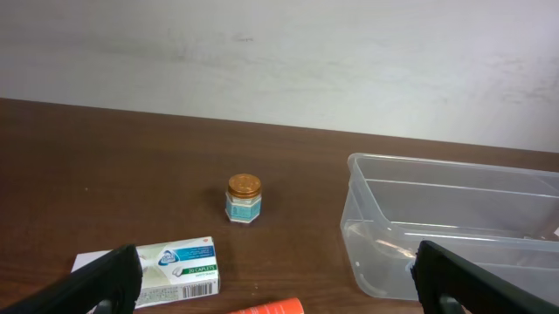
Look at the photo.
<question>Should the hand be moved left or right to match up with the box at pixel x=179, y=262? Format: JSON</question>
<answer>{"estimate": "left"}</answer>
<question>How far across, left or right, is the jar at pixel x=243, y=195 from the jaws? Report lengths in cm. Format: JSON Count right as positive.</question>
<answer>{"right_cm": -4.3}</answer>
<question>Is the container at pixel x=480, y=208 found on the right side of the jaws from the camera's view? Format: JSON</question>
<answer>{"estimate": true}</answer>
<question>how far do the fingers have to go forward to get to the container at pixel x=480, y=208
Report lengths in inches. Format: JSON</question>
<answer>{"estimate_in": 9.3}</answer>
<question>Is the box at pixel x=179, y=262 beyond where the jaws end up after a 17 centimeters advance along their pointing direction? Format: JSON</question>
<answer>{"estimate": false}</answer>
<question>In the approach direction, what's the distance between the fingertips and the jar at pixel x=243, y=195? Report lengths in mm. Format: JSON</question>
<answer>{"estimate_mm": 207}</answer>
